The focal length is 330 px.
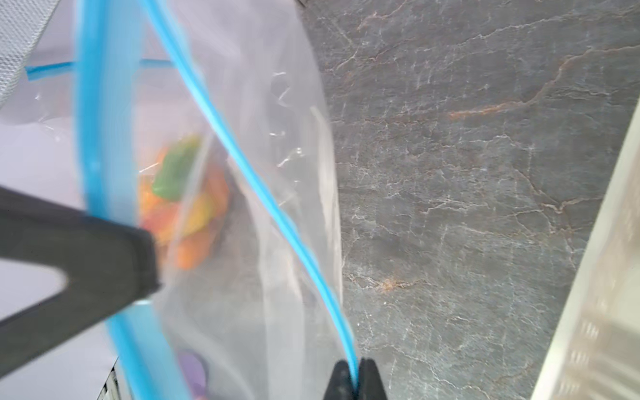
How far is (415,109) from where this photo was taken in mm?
341

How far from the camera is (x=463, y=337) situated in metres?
0.239

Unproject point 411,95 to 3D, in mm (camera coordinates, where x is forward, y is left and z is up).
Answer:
(351, -102, 108)

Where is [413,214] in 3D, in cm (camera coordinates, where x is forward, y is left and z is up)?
(30.4, -9.0, -1.2)

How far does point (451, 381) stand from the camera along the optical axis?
0.236m

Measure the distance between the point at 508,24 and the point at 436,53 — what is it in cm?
7.3

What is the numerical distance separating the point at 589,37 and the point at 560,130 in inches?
3.05

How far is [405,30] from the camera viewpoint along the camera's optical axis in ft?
1.285

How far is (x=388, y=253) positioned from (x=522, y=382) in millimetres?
140

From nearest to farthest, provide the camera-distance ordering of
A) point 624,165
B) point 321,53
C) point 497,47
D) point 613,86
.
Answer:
point 624,165 < point 613,86 < point 497,47 < point 321,53

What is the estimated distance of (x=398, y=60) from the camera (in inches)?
15.08

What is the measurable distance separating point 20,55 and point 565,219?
51.6cm

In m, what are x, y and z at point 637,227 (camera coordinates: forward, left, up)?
(0.185, -0.198, -0.016)

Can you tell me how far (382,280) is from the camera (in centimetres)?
30.5

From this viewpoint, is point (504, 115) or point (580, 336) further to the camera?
point (504, 115)

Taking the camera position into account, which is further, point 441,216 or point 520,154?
point 441,216

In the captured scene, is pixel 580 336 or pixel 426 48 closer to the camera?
pixel 580 336

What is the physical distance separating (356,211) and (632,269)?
0.752ft

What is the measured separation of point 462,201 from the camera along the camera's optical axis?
0.273 meters

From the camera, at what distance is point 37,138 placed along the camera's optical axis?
19.45 inches

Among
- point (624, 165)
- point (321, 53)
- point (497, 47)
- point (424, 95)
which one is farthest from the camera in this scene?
point (321, 53)

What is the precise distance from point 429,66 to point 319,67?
202 millimetres

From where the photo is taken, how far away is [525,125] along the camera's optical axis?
0.255 metres
